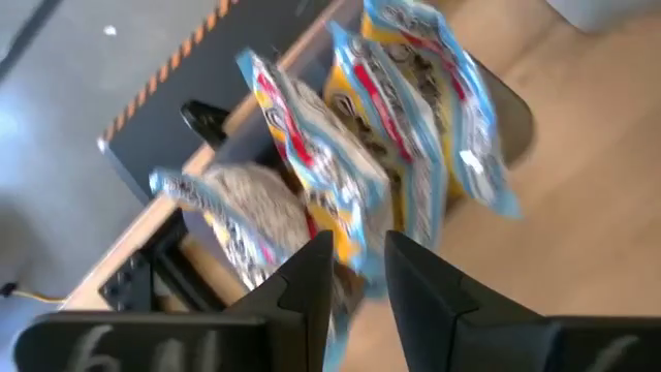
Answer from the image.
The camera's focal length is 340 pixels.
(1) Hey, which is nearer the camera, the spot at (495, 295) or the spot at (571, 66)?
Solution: spot at (495, 295)
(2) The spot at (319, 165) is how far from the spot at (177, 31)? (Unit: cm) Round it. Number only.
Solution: 136
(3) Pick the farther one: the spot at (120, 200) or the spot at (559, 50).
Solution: spot at (120, 200)
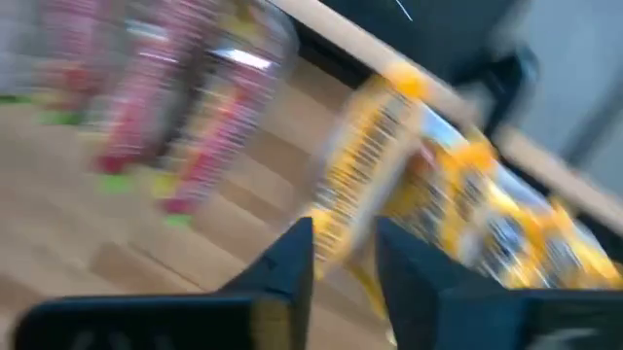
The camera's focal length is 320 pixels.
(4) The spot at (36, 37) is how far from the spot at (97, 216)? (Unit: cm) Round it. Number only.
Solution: 17
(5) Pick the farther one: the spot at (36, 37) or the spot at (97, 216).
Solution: spot at (97, 216)
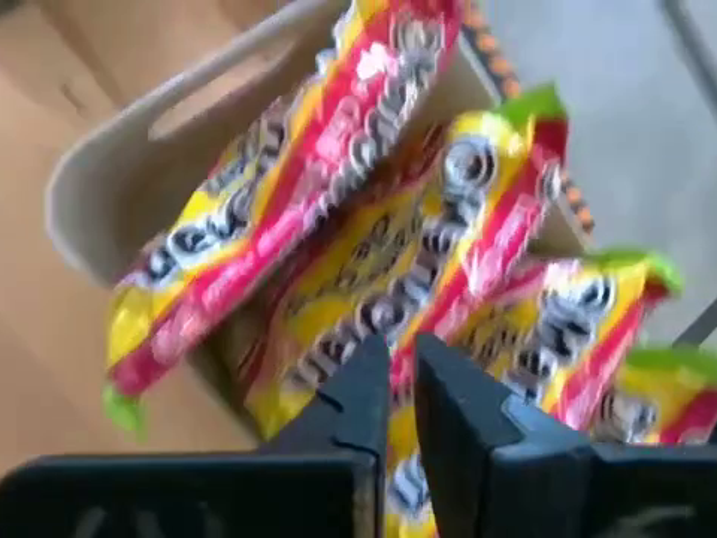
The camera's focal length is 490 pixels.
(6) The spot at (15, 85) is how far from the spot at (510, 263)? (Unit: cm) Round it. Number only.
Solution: 20
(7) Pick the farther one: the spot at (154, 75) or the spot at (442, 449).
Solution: spot at (154, 75)
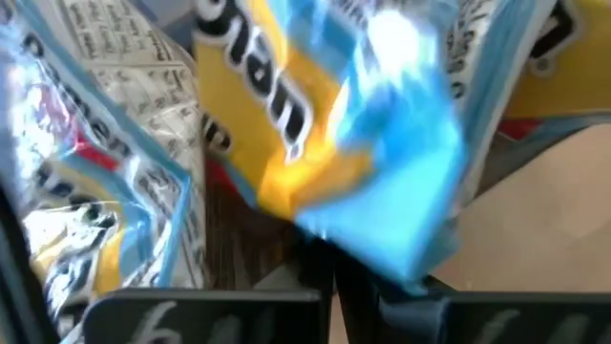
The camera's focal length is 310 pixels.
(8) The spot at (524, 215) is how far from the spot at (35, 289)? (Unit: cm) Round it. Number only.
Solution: 25
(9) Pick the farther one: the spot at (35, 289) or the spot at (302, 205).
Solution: spot at (35, 289)
